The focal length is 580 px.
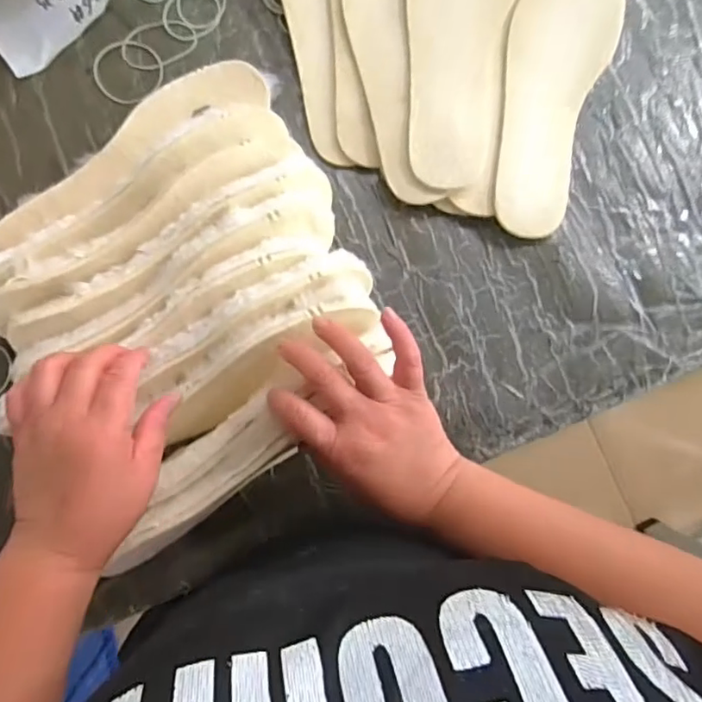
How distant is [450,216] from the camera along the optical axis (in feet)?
1.65

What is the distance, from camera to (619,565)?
1.122 ft

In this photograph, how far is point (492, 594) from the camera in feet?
0.81

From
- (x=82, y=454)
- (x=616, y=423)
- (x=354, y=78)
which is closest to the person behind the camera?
(x=82, y=454)

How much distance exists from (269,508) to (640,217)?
0.41m

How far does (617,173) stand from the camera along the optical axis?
1.672ft

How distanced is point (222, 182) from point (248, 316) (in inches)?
4.22

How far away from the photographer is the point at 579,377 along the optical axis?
50.5 cm

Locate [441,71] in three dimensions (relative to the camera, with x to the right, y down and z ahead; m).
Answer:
(0.077, -0.241, 0.479)

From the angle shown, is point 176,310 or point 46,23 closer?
point 176,310

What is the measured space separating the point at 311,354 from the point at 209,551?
0.21m

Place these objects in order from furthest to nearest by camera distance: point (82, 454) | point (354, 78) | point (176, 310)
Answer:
point (354, 78) > point (176, 310) > point (82, 454)

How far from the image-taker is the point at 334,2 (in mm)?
474

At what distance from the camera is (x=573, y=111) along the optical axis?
50.4 cm

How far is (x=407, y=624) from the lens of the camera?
23.7 centimetres

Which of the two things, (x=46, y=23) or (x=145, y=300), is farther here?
(x=46, y=23)

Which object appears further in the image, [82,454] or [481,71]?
[481,71]

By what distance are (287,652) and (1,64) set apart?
528mm

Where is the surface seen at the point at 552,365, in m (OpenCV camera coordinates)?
(0.171, 0.010, 0.505)

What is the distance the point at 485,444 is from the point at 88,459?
311 millimetres

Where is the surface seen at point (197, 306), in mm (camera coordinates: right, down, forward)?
(-112, -34, 411)

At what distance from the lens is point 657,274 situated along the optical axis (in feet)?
1.67

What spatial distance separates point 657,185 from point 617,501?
0.94 meters
